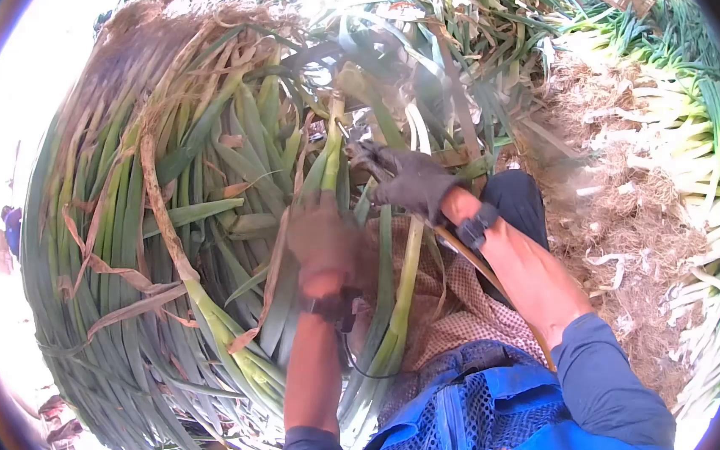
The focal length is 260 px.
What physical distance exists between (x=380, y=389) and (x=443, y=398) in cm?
23.4

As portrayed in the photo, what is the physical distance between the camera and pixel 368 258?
16.19 inches

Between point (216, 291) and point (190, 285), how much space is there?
61 millimetres

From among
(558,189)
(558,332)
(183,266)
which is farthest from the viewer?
(558,189)

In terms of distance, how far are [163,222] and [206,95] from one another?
0.756 ft

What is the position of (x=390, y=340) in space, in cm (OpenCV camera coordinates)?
(4.9, 18.9, 39.2)

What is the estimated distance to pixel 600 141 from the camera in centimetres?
46.1

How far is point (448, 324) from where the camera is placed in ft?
1.330

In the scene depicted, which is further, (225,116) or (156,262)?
(225,116)

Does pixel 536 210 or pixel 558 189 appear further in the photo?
pixel 558 189

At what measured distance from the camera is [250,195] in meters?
0.376

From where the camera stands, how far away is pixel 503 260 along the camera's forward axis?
26.7 centimetres

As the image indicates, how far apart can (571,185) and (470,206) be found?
0.490 m

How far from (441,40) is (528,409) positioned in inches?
27.28

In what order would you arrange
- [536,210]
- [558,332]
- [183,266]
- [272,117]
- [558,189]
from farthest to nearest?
1. [558,189]
2. [272,117]
3. [536,210]
4. [183,266]
5. [558,332]

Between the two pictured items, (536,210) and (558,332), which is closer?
(558,332)

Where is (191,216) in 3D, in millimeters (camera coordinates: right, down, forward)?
(-255, -12, 331)

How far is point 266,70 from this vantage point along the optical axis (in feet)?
1.406

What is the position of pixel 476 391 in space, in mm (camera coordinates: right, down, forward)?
(122, 178, 212)

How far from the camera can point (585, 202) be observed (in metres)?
0.475

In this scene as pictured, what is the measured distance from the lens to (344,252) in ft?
1.131

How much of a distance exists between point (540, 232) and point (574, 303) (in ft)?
0.647

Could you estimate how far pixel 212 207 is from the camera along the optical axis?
0.346m
